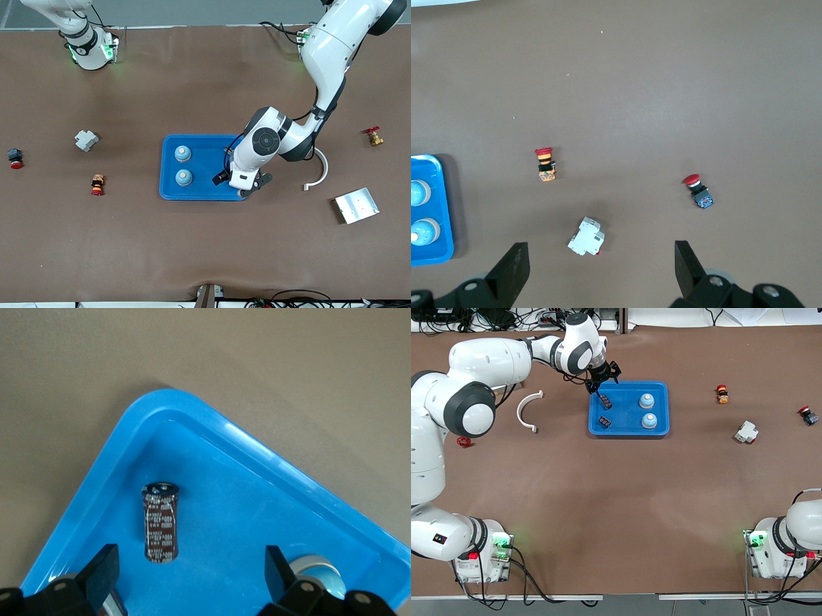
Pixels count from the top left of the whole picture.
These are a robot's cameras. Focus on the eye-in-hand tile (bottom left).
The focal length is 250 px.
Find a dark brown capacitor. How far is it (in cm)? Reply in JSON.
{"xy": [160, 523], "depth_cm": 19.4}
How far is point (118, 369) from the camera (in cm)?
18.6
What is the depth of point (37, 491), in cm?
20.2
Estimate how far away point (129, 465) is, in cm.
20.1
